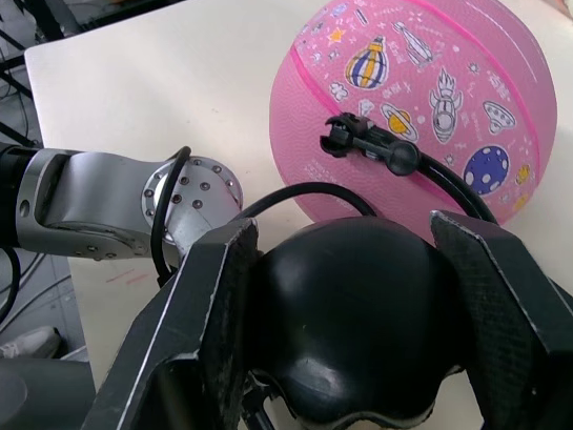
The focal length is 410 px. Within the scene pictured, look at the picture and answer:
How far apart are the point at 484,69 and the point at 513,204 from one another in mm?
78

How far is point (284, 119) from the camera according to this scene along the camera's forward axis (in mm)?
236

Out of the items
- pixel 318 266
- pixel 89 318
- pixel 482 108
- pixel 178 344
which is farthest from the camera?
pixel 89 318

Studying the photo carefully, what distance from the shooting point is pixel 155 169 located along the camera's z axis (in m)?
0.24

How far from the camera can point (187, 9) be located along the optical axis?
67.5 centimetres

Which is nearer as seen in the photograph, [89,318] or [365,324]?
[365,324]

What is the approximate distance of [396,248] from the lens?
0.08 m

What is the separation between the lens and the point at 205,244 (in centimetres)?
7.7

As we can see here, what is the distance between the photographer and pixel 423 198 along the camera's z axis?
7.82 inches

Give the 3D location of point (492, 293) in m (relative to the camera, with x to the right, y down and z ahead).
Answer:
(0.034, 0.013, 0.066)

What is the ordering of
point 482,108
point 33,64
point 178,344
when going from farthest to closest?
1. point 33,64
2. point 482,108
3. point 178,344

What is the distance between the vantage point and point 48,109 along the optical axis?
1.708 ft

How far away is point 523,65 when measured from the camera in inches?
7.87

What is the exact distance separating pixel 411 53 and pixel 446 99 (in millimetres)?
28

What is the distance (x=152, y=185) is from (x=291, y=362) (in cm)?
18.5

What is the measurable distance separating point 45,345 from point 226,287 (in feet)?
4.10

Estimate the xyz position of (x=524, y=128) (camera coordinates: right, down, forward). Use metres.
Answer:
(0.120, -0.043, 0.201)

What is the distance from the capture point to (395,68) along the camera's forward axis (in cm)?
19.1

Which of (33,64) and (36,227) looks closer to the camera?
(36,227)

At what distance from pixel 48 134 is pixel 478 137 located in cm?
47.3

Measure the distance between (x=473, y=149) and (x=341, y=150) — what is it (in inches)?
2.67

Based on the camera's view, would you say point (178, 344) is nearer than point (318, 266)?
Yes

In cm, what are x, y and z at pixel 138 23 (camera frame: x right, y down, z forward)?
(-24.0, -31.0, 66.5)
